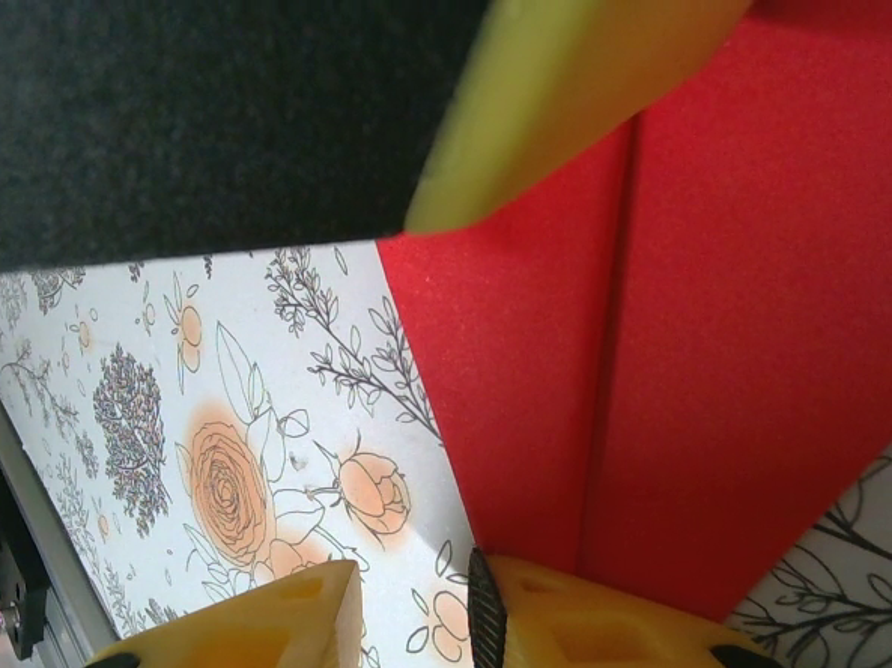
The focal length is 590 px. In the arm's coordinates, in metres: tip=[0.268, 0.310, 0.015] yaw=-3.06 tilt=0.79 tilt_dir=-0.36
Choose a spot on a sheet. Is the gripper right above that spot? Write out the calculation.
Sheet: at (221, 414)
Spot straight below the gripper: (456, 565)
Gap right in the image ≈ -0.075 m
Gap up in the image ≈ 0.015 m
Image right, in the arm's axes = (cos(yaw), sin(yaw)) = (cos(-3.06), sin(-3.06)) = (-0.997, -0.082)
Image up, in the arm's axes = (-sin(yaw), cos(yaw)) = (0.082, -0.997)
Move = gap right · image right + gap up · image up = -0.075 · (-0.997, -0.082) + 0.015 · (0.082, -0.997) = (0.076, -0.009) m
Target = tip + move = (0.268, 0.310) + (0.076, -0.009) = (0.344, 0.301) m
Distance to move = √(0.076² + (-0.009)²) = 0.077 m
Lined up (within 0.02 m)? 0.077 ≥ 0.02, so no
